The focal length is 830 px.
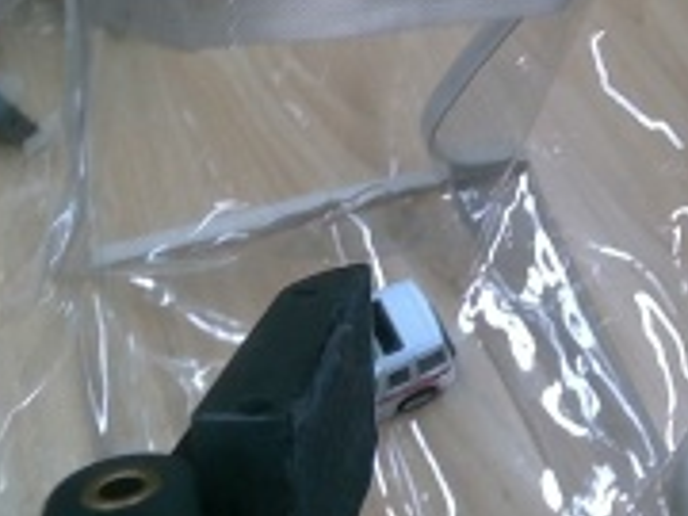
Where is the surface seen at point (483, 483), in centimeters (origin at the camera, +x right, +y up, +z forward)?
(5.1, -8.3, 30.0)

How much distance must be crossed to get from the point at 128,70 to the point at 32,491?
188mm

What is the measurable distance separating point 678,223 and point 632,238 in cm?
2.5

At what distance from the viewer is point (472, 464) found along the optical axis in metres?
0.303

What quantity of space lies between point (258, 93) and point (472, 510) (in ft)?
0.682

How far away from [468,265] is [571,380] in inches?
2.54

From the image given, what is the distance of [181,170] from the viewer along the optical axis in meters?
0.368

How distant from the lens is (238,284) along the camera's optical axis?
0.338m

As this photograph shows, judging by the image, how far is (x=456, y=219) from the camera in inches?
14.03

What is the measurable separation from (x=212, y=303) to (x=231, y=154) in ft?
0.241

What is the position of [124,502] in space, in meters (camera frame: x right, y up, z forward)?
(-0.016, -0.019, 0.069)

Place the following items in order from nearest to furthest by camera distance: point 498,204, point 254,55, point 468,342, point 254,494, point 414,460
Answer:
1. point 254,494
2. point 414,460
3. point 468,342
4. point 498,204
5. point 254,55

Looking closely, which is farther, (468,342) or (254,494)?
(468,342)

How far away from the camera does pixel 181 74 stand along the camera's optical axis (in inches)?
15.54

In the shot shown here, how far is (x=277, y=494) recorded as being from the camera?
71 millimetres

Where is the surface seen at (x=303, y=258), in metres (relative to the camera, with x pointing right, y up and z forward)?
(-0.014, 0.000, 0.345)

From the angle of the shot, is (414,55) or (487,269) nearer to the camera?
(487,269)

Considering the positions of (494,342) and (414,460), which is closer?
(414,460)

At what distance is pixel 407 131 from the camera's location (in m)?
0.381

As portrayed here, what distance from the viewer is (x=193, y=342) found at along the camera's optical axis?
32.6 centimetres

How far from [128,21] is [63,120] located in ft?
0.637

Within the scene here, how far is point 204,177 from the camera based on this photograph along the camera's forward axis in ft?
1.203

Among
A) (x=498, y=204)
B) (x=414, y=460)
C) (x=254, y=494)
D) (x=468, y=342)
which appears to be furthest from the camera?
(x=498, y=204)
